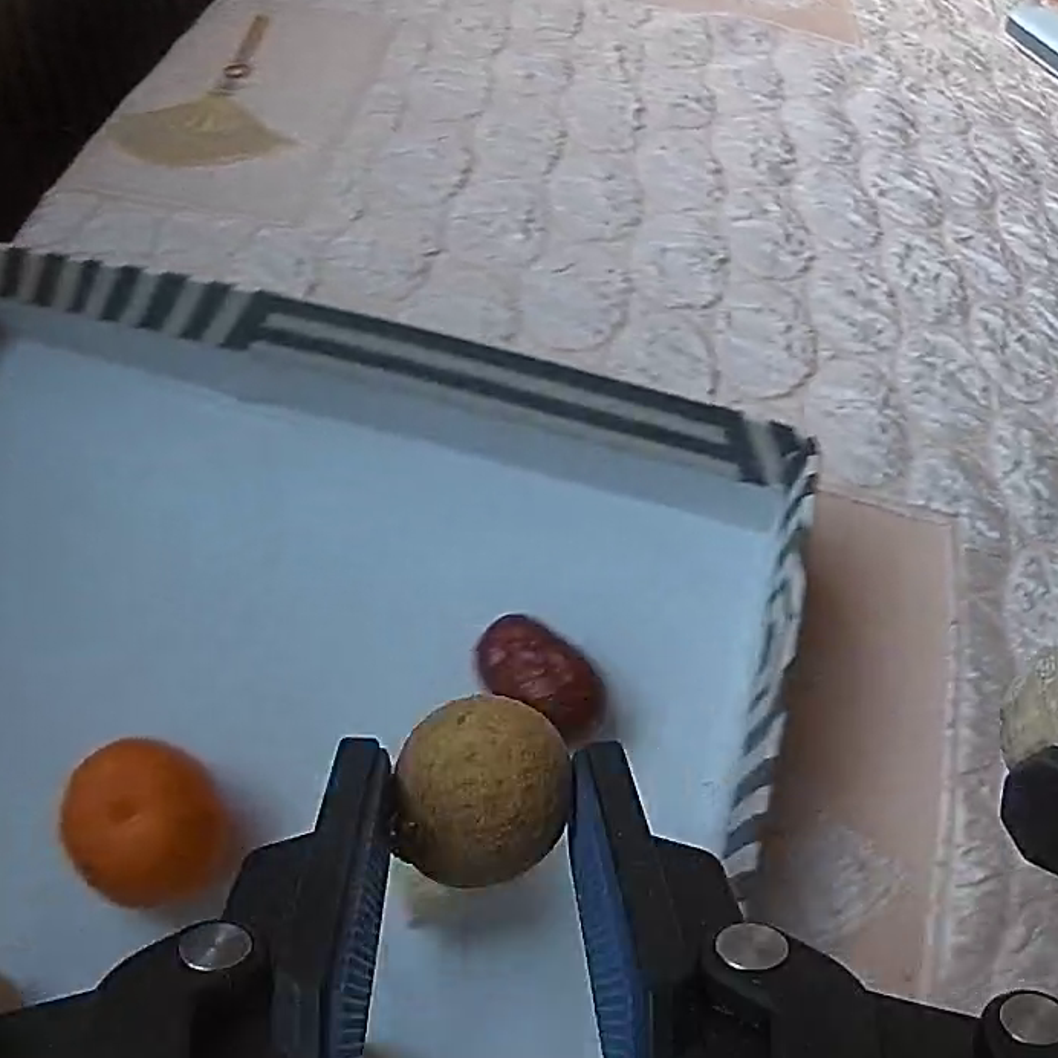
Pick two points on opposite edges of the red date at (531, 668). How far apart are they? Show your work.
Real size ~ 2.9 cm
Edge pixels: (482, 636), (605, 716)
Size in the image = sqrt((605 - 482)**2 + (716 - 636)**2) = 147 px
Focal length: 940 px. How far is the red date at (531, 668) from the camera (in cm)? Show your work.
Distance from the camera = focal length * real size / size in the image = 940 * 2.9 / 147 = 18.5 cm
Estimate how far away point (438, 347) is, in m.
0.20
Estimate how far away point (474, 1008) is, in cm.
16.2
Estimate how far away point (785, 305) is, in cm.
25.8
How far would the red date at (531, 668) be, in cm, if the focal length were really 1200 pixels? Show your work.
Distance from the camera = focal length * real size / size in the image = 1200 * 2.9 / 147 = 23.7 cm
